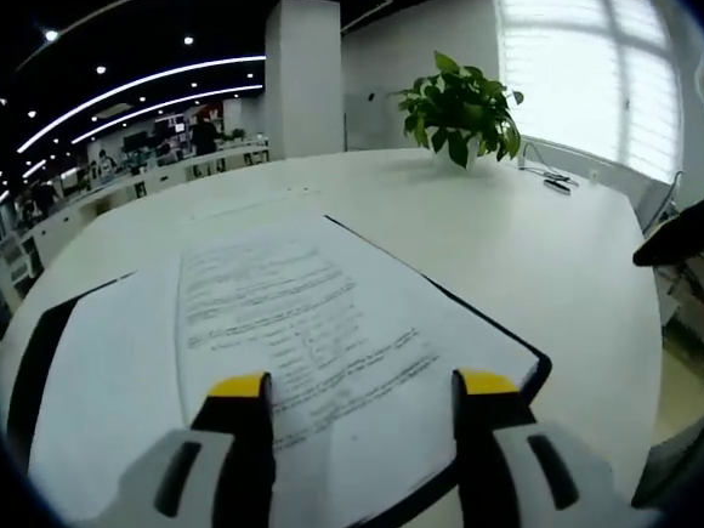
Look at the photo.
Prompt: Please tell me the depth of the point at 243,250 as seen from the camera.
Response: 25.1 cm

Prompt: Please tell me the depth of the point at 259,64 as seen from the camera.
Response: 439.4 cm

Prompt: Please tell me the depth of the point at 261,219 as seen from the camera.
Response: 35.8 cm

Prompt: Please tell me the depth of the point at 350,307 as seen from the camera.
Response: 16.9 cm

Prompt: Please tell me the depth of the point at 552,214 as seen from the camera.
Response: 36.6 cm

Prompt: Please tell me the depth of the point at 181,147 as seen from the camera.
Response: 350.7 cm

